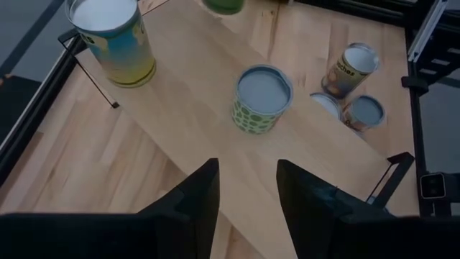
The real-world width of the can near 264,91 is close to 6.0 centimetres.
